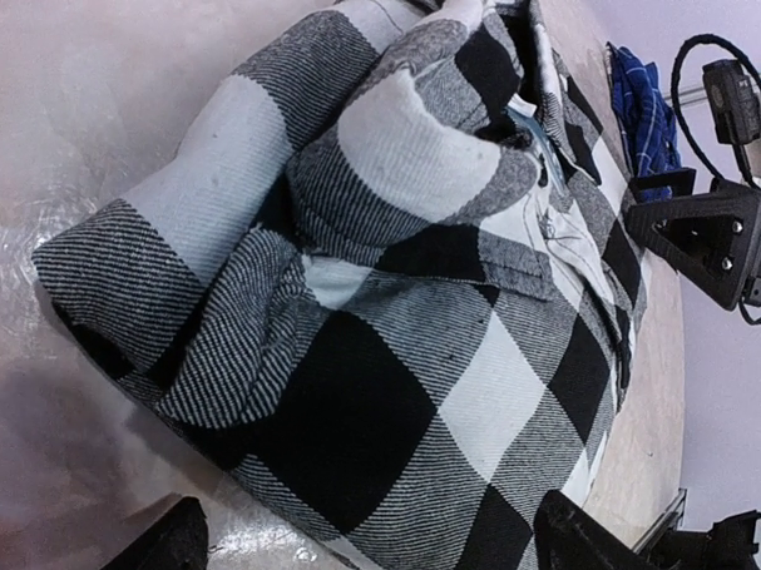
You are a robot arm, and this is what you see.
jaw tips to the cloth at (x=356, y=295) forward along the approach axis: 1.2 in.
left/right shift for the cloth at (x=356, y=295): Left 0.1 in.
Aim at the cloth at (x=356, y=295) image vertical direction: Up.
